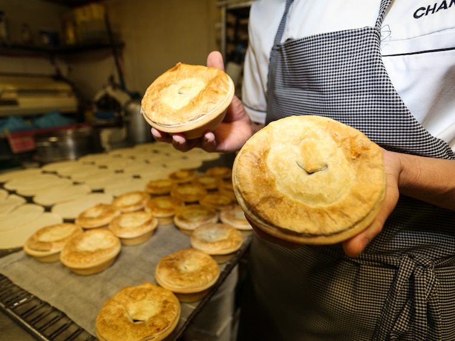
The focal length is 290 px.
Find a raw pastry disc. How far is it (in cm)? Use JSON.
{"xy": [18, 232], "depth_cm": 54.4}
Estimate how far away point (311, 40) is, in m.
0.366
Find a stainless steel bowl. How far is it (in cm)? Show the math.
Position in the image: (66, 145)
Opposite edges: (35, 150), (99, 139)
Span in pixels = sqrt((99 - 35)^2 + (150 - 139)^2) = 65 px
True span: about 23.5 cm
Distance from the camera = focal length * true span / span in pixels = 290 * 23.5 / 65 = 104.8 cm
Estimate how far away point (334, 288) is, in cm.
37.0
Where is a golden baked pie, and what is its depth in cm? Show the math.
Position in the image: (310, 180)
Opposite edges: (232, 174), (384, 186)
Span in pixels = sqrt((384 - 232)^2 + (186 - 174)^2) = 152 px
True span: about 14.9 cm
Distance from the camera = focal length * true span / span in pixels = 290 * 14.9 / 152 = 28.4 cm
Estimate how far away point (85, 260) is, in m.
0.435
